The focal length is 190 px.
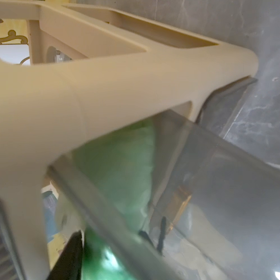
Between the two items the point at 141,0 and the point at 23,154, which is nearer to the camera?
the point at 23,154

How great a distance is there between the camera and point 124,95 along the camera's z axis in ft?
0.22

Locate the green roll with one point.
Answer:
(118, 174)

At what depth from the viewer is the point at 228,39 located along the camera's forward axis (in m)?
0.15

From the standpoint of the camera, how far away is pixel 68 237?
9.0 cm

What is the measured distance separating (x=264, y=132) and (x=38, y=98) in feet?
0.52

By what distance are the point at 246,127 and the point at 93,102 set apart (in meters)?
0.14

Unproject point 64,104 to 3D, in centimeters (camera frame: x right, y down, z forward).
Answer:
(-2.2, -1.0, 5.2)

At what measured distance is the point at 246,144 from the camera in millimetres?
168

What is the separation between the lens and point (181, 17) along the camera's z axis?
0.17 meters

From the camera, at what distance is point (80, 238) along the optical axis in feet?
0.28

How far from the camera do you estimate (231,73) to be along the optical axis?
0.381ft

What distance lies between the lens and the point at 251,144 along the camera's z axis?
165mm

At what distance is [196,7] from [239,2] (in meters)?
0.03

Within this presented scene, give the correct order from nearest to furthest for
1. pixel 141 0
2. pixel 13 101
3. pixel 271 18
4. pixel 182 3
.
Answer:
pixel 13 101 → pixel 271 18 → pixel 182 3 → pixel 141 0

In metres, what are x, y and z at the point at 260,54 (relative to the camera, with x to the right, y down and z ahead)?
(0.079, -0.054, 0.145)

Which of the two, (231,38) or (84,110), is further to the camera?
(231,38)
